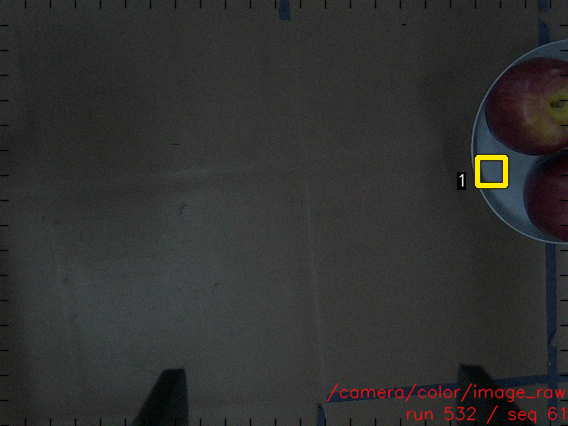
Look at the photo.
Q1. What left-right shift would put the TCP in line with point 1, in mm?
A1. right 176

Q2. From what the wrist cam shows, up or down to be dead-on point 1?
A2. up

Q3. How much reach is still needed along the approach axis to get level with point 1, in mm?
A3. 262

